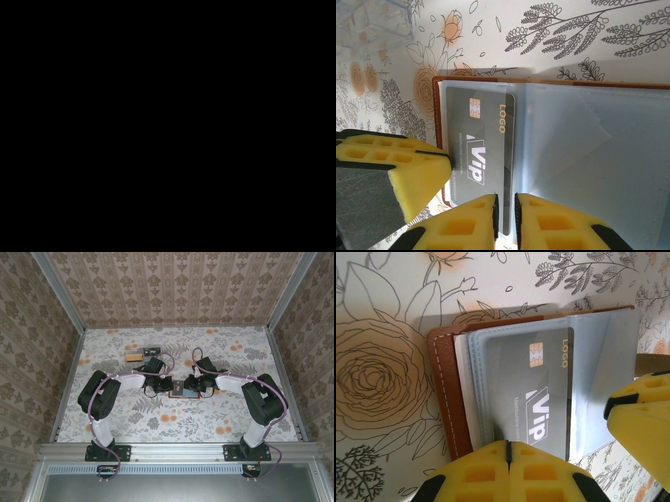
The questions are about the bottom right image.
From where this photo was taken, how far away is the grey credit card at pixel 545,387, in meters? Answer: It's roughly 0.104 m from the lens.
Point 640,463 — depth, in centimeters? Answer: The camera is 9.5 cm from point 640,463.
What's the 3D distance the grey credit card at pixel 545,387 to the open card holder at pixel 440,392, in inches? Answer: Around 2.0 in, point to point.
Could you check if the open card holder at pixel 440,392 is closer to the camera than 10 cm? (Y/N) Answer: Y.
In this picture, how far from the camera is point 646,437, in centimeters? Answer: The depth is 9.0 cm.
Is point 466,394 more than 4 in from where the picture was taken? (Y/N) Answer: N.
